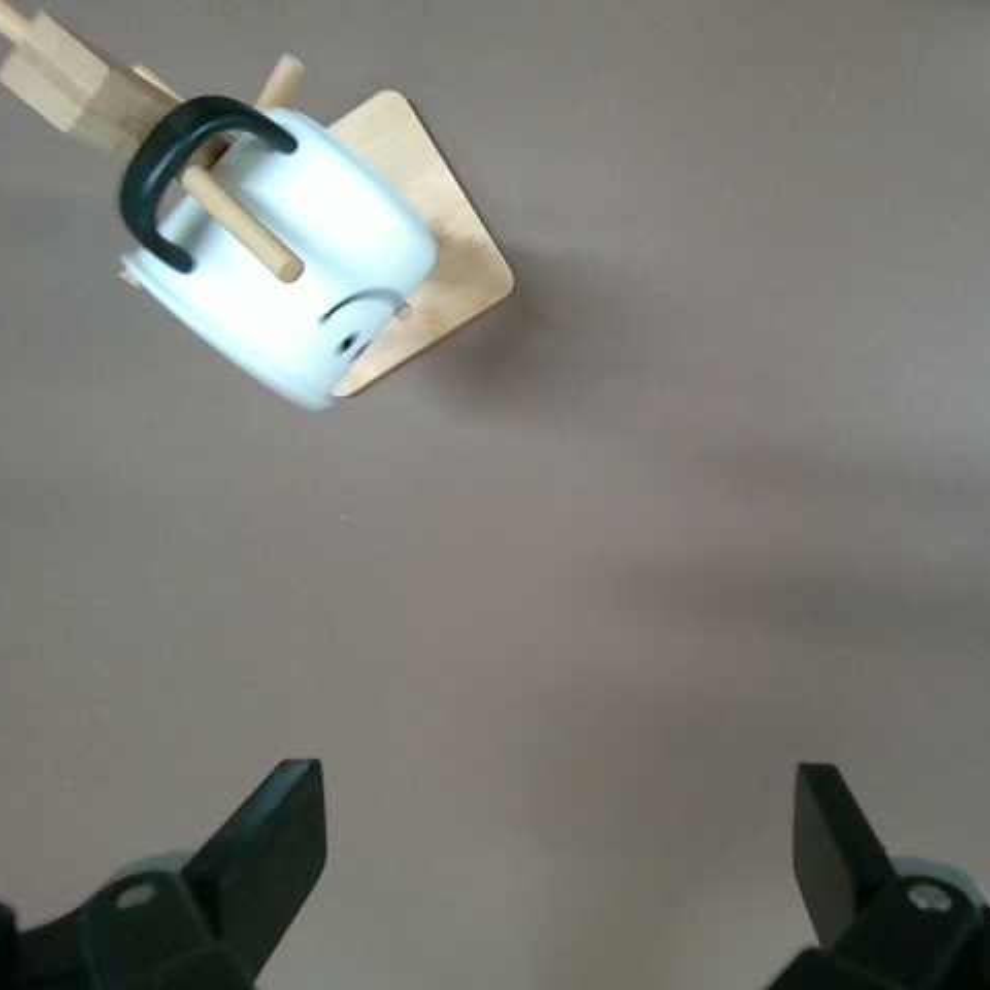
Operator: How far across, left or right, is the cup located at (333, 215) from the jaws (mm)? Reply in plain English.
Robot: With respect to the gripper tips, the lateral displacement of the cup located at (333, 215) is 93 mm to the left.
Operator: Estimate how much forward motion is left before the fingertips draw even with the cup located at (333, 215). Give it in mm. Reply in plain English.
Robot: Projected onto the approach axis, the distance from the fingertips to the cup located at (333, 215) comes to 145 mm.
